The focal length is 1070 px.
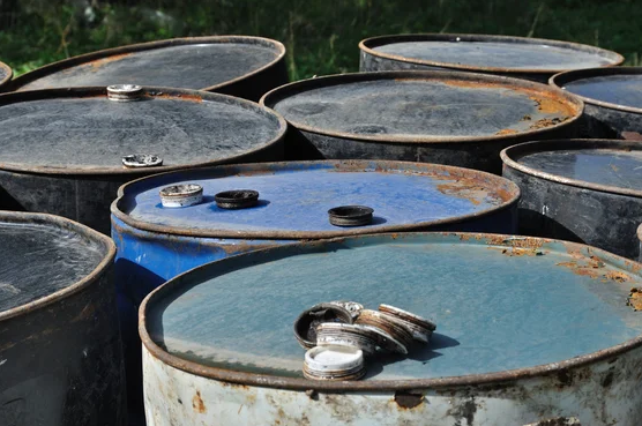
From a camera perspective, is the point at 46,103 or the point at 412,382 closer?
the point at 412,382

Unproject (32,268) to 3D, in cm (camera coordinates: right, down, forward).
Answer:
(-93, 18, 345)

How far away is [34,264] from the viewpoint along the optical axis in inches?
137

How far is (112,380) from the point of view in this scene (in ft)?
11.1

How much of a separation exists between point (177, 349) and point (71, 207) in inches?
59.2

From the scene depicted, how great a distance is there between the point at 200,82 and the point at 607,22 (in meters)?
7.99

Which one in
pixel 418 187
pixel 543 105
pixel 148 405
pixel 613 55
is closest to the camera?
pixel 148 405

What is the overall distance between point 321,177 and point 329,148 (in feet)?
1.13

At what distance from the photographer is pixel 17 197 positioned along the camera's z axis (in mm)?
4192

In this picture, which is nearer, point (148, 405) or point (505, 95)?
point (148, 405)

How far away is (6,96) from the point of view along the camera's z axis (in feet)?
18.1

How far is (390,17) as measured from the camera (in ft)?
41.7

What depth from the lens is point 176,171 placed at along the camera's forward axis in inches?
167

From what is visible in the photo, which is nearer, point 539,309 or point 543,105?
point 539,309

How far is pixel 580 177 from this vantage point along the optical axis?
14.2 ft

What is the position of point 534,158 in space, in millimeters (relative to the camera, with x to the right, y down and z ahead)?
(895, -228, 4484)

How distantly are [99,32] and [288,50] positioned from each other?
2189mm

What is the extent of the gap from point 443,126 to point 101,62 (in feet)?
9.64

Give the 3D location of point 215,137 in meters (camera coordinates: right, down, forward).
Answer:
(-0.48, -0.34, 4.84)

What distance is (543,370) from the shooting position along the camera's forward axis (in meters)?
2.42

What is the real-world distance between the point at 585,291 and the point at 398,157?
1590 millimetres

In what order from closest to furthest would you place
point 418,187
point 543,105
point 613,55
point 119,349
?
point 119,349, point 418,187, point 543,105, point 613,55

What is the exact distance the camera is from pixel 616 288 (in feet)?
10.1
